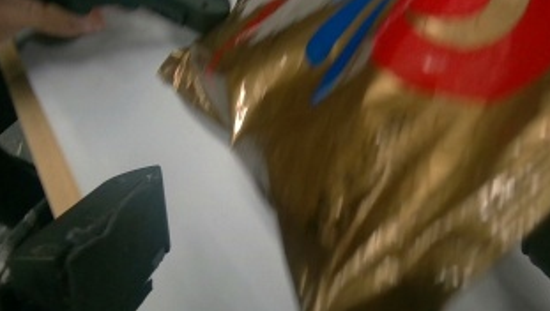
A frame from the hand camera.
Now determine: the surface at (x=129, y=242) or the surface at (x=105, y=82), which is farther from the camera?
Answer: The surface at (x=105, y=82).
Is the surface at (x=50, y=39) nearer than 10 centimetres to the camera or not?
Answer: No.
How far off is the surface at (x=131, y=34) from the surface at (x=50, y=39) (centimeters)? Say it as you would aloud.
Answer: Seven centimetres.
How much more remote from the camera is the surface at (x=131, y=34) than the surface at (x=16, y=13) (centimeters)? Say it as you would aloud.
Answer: Three centimetres.
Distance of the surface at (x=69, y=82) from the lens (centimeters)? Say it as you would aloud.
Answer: Twenty-five centimetres.
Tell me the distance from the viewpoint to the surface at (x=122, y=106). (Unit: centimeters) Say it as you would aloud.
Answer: Twenty-two centimetres.
